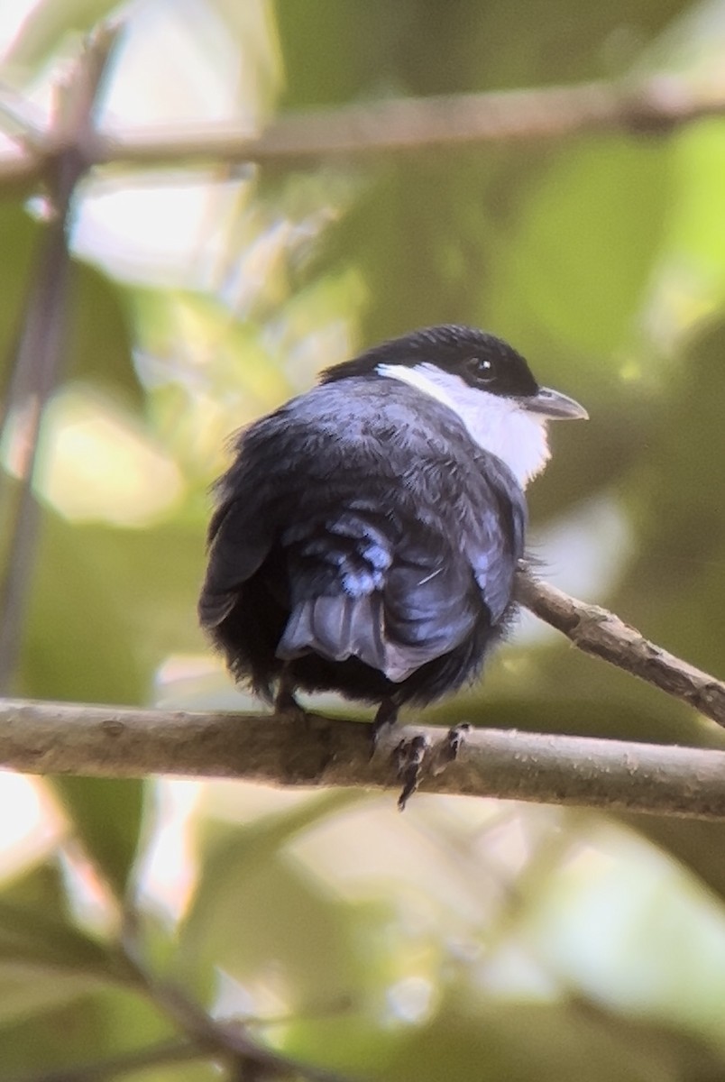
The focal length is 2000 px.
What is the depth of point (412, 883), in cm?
40.3
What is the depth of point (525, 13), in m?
0.41
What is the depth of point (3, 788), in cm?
37.4
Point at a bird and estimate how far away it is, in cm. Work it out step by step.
Position in the image: (380, 525)
Edge pixels: (260, 693), (507, 343)
Size in pixels = sqrt((507 - 260)**2 + (693 - 343)**2) = 428 px
True size ~ 6.5 cm
Distance = focal length * true size / size in pixels = 2000 * 6.5 / 428 = 30.4 cm
